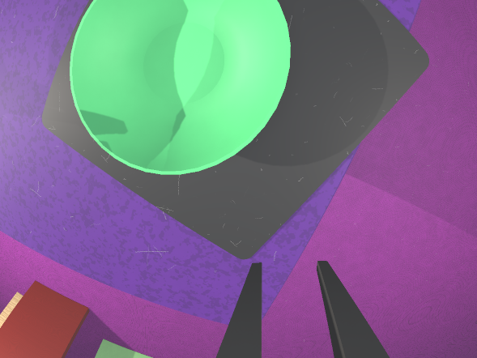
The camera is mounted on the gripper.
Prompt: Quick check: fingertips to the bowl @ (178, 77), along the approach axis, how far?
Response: ~12.7 centimetres.

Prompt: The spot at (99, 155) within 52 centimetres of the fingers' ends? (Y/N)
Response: Y.

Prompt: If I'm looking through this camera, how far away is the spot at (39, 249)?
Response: ~31.7 centimetres.

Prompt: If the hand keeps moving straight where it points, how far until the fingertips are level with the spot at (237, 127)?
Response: ~10.1 centimetres.

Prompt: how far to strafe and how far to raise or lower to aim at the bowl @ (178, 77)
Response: Left 8.9 centimetres, up 10.1 centimetres.

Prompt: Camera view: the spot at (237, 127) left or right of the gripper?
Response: Left.

